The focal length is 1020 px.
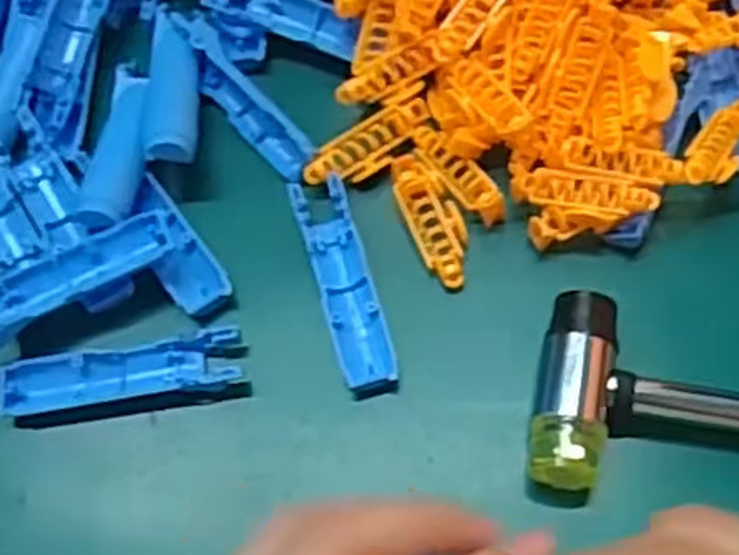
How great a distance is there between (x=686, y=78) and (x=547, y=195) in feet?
0.231

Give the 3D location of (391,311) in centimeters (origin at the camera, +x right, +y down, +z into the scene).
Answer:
(0.8, 1.2, 35.9)

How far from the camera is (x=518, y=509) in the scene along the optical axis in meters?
0.323

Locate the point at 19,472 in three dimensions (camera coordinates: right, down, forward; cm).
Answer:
(-11.5, 6.4, 34.5)

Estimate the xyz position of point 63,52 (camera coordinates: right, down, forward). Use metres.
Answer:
(-0.113, -0.083, 0.391)

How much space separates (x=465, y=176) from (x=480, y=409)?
8.3 centimetres

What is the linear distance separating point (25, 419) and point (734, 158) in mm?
254

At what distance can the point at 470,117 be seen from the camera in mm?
359

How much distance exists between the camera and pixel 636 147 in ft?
1.129

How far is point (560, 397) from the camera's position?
1.033 feet

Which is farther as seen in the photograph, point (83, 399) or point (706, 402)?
point (83, 399)

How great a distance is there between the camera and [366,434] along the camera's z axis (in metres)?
0.335

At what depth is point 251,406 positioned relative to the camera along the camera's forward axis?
346mm

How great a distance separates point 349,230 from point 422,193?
0.029 meters

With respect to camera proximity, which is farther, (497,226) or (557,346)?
(497,226)

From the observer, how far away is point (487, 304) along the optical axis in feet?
1.177

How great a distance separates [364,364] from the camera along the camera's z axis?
335 millimetres

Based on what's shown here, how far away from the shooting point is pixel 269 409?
34.4cm

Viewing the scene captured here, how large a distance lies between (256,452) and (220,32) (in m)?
0.161

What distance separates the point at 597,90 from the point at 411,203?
76mm

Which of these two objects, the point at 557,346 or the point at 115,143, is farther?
the point at 115,143
